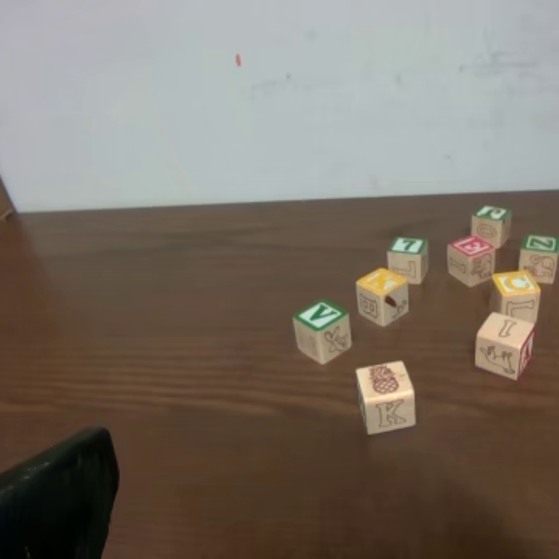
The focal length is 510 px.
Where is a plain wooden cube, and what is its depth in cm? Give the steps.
Location: (387, 398)
Endpoints: (380, 365), (392, 430)
Size in pixels = sqrt((392 - 380)**2 + (430 - 365)**2) = 66 px
Real size ~ 3.9 cm
Depth = focal length * real size / size in pixels = 510 * 3.9 / 66 = 30.1 cm
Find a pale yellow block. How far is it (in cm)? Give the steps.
Location: (503, 339)
Endpoints: (494, 373), (512, 319)
Size in pixels = sqrt((512 - 494)**2 + (373 - 319)**2) = 57 px
Real size ~ 3.8 cm
Depth = focal length * real size / size in pixels = 510 * 3.8 / 57 = 34.0 cm
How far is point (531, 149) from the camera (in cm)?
57.5
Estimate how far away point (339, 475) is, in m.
0.284
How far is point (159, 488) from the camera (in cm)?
28.6
